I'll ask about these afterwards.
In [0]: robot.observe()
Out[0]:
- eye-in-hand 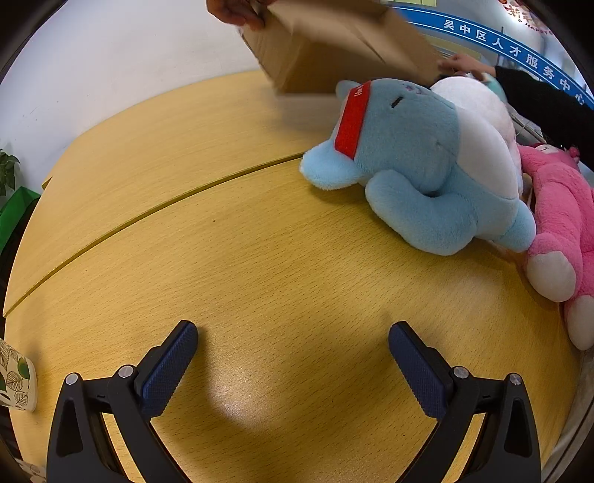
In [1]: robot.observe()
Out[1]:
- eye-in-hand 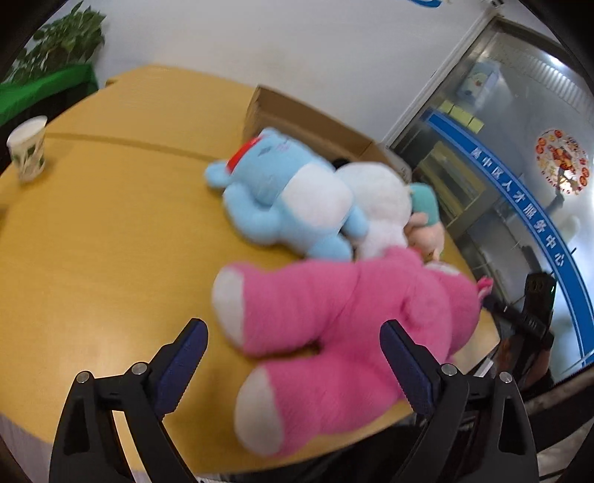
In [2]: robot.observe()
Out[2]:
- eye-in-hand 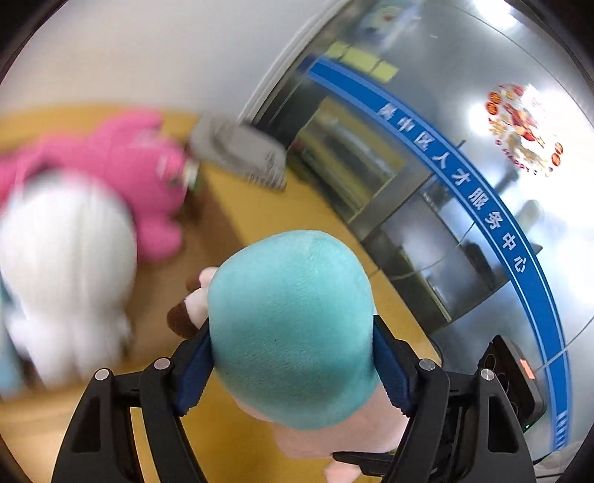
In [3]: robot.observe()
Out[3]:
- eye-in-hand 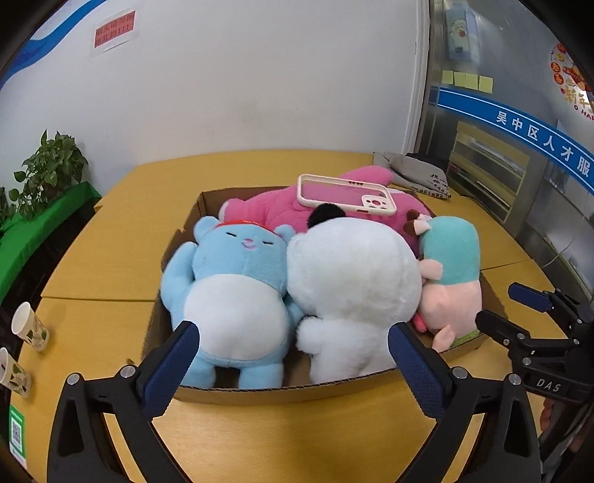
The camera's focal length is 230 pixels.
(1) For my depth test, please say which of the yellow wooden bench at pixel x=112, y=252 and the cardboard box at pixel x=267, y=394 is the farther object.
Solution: the yellow wooden bench
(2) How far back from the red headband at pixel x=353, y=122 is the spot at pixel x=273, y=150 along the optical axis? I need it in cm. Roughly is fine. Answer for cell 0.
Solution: Estimated 10 centimetres.
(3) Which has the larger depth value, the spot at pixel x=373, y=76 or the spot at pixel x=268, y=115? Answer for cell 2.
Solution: I'd go with the spot at pixel x=268, y=115.
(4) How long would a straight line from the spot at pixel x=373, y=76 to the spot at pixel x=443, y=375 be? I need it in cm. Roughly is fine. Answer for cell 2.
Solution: Just about 88 centimetres.
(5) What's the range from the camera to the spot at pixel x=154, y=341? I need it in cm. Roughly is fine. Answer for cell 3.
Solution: Its depth is about 19 centimetres.
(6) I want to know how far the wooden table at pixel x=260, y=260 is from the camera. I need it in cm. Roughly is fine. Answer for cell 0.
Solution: Looks like 14 centimetres.
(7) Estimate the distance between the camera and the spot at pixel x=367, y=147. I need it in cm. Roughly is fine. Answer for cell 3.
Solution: Maybe 98 centimetres.
